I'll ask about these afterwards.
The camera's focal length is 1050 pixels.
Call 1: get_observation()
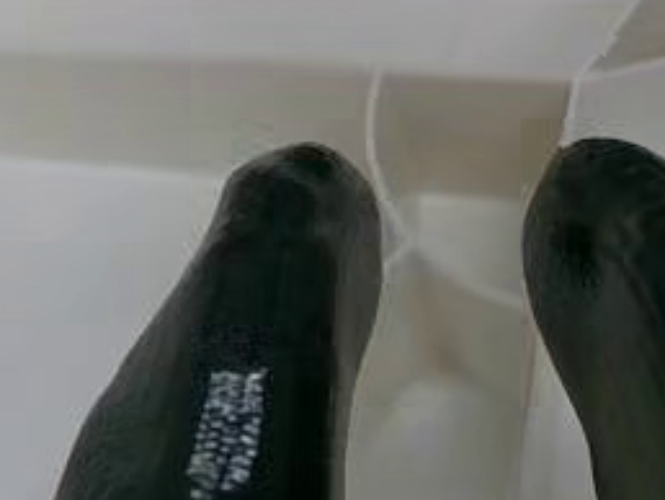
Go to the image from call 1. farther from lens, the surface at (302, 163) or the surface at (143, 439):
surface at (302, 163)
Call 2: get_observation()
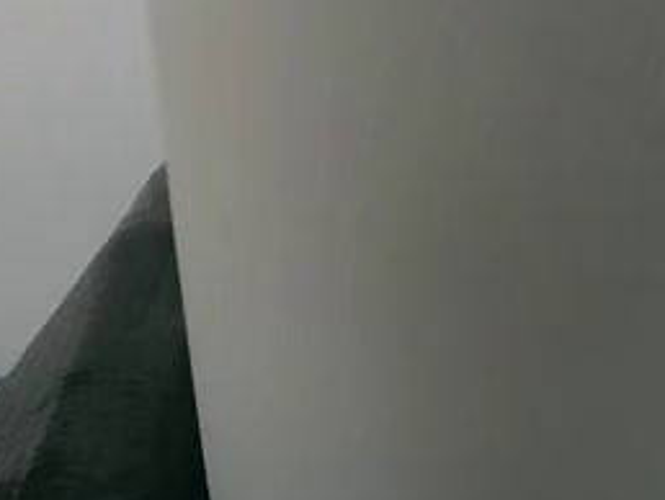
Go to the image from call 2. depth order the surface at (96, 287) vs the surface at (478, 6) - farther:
surface at (96, 287)
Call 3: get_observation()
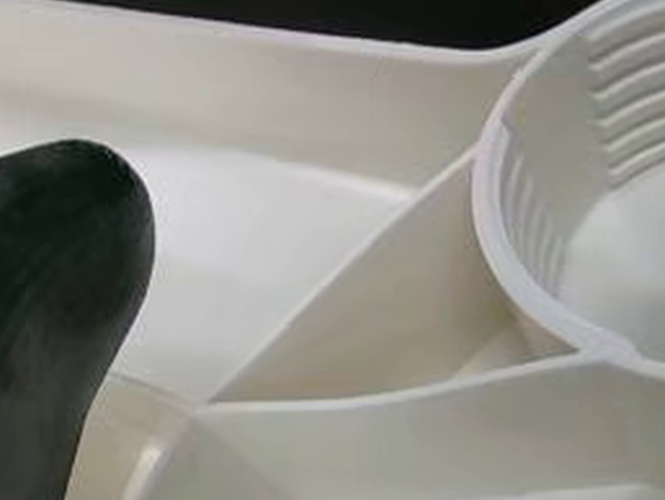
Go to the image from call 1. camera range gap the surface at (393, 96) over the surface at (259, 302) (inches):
3.8
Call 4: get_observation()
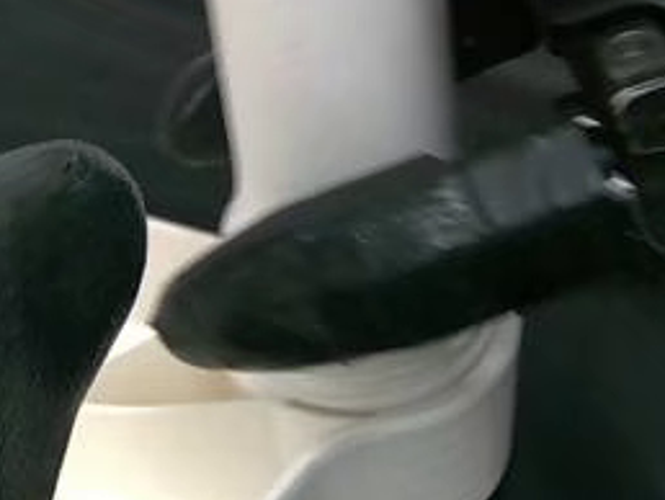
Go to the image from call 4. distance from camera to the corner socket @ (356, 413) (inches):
7.9
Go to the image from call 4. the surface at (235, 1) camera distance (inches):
6.5
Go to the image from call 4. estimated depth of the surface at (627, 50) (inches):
5.8
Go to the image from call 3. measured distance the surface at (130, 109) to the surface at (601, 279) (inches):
4.1
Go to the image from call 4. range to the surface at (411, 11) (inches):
6.5
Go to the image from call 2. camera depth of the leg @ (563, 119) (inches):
2.1
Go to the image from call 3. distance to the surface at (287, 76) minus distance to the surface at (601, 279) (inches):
1.3
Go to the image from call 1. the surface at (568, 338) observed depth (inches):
3.5
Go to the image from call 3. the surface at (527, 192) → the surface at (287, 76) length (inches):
2.0
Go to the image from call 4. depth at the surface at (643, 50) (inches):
5.7
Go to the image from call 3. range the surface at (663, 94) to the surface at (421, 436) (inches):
2.2
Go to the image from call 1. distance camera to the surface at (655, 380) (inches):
2.8
